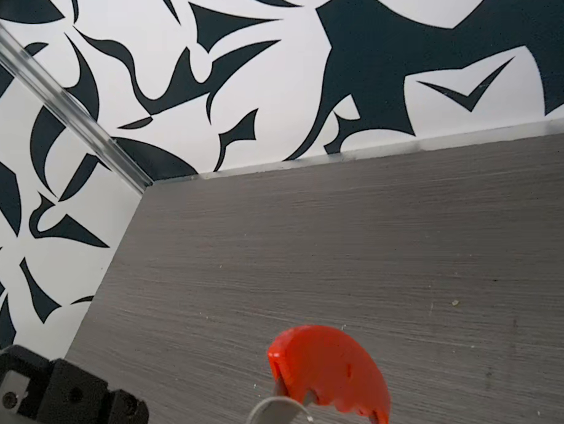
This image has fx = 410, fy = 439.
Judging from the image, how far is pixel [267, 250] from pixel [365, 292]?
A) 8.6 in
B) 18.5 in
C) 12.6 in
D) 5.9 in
D

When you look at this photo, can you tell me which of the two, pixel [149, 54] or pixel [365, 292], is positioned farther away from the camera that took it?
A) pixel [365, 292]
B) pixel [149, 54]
B

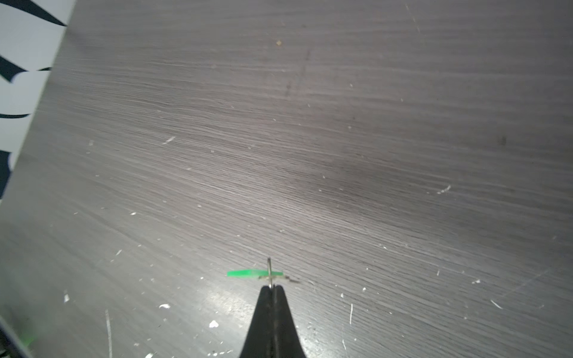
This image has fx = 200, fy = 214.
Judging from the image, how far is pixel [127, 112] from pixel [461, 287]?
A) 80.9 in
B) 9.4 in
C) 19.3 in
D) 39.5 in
C

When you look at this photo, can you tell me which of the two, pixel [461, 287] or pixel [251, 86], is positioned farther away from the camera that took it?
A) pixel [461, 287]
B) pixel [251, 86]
B

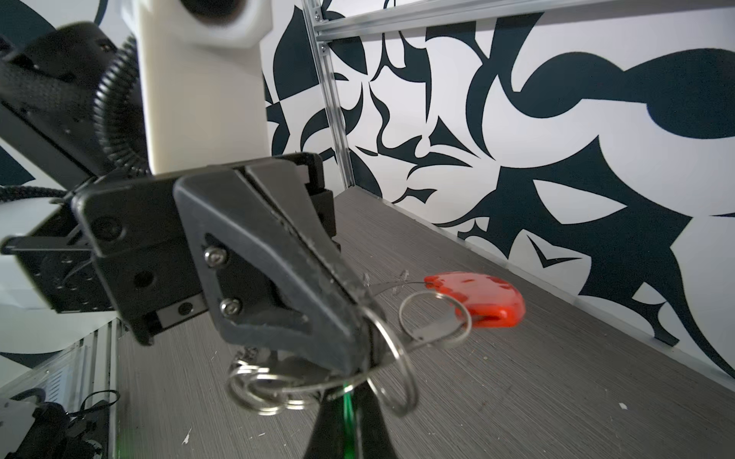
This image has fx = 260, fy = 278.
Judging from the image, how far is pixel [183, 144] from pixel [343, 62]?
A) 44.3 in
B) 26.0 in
B

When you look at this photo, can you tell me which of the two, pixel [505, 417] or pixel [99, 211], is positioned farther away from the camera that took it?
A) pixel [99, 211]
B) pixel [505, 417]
B

